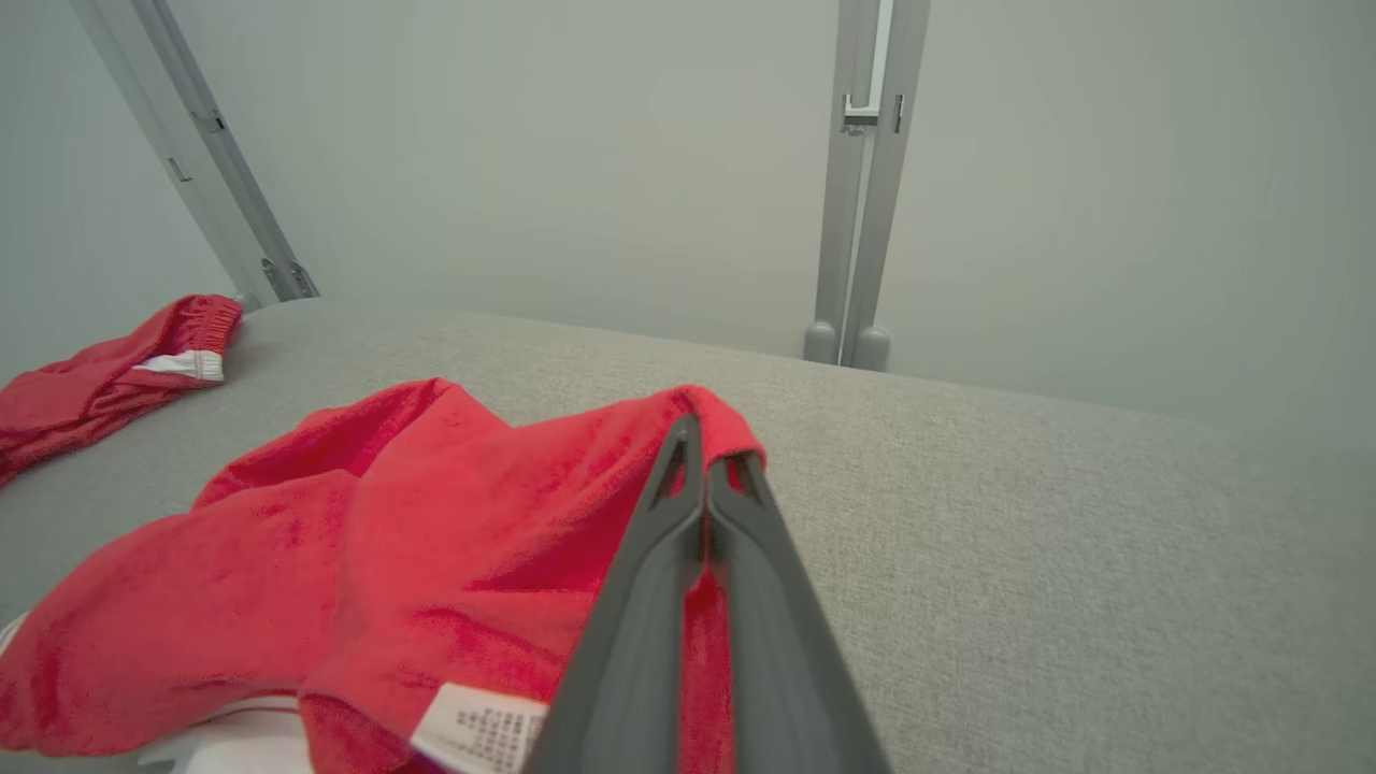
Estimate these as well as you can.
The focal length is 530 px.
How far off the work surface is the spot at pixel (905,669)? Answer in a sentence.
Its height is 0.000m.
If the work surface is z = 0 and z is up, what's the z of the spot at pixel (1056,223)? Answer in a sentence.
Its height is 0.037m.
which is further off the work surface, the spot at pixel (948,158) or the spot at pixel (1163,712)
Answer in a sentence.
The spot at pixel (948,158) is higher.
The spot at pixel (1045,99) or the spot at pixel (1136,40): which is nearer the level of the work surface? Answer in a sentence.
It's the spot at pixel (1045,99).
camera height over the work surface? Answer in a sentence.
The camera is at 0.223m.
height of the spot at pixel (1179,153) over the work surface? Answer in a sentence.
Its height is 0.110m.
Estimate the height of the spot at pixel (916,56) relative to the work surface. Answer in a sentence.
Its height is 0.183m.
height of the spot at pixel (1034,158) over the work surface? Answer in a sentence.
Its height is 0.097m.
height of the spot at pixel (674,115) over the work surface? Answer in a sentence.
It's 0.129m up.
